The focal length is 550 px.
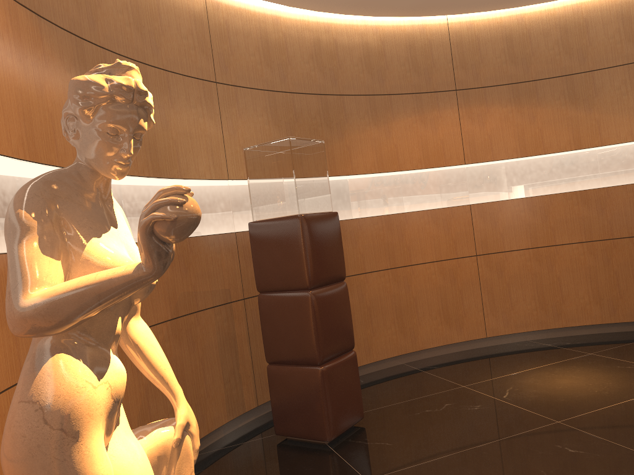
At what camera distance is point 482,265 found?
5497mm

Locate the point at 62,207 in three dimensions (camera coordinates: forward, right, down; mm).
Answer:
(1199, -556, -66)

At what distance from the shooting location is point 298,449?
3522 mm

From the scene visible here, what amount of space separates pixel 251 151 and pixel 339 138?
153 cm

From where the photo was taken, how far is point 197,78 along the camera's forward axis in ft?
13.2

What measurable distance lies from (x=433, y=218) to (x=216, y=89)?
8.05 feet

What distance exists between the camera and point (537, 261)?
18.1ft

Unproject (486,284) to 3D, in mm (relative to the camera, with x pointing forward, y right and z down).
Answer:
(5502, 1697, 475)

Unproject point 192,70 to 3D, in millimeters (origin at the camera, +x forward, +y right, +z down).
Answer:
(3984, -901, -1215)

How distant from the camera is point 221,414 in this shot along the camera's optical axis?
12.7ft

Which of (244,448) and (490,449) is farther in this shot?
(244,448)

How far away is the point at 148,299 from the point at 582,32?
4805 mm

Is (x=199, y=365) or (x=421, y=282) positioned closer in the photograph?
(x=199, y=365)

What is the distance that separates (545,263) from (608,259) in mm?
588

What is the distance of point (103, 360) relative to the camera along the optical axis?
120 cm

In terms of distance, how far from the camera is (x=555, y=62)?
5.45 meters

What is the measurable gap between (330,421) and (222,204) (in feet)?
5.71

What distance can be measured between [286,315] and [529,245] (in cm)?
307

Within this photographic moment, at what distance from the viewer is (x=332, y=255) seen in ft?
12.1

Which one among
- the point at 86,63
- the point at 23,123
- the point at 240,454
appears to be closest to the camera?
the point at 23,123

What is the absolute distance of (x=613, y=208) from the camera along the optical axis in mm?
5386

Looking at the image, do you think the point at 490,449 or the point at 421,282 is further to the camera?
the point at 421,282

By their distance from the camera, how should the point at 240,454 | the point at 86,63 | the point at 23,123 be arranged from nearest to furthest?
the point at 23,123 < the point at 86,63 < the point at 240,454
